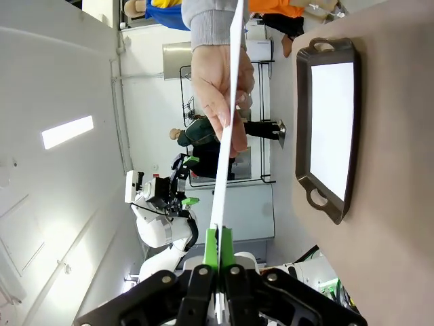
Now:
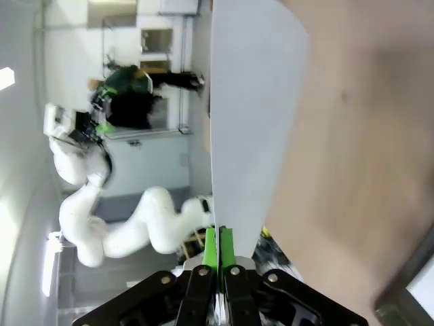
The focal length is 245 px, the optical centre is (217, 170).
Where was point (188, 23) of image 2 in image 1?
[264, 70]
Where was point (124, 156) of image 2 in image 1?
[206, 204]
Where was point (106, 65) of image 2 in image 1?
[187, 114]
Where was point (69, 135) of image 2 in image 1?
[150, 200]
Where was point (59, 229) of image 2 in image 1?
[135, 271]
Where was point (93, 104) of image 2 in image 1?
[175, 170]
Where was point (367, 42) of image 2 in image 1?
out of view
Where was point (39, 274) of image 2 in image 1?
hidden
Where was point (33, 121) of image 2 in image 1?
[114, 166]
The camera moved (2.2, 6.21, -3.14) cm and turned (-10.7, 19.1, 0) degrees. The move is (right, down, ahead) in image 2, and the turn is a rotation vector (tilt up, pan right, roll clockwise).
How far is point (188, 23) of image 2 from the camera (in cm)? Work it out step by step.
Match in image 1: (264, 70)
Lens distortion: too large to triangulate
Estimated depth ≈ 379.0 cm
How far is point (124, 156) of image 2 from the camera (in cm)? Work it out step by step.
Match in image 1: (206, 204)
Lens distortion: too large to triangulate
Estimated depth ≈ 455.1 cm
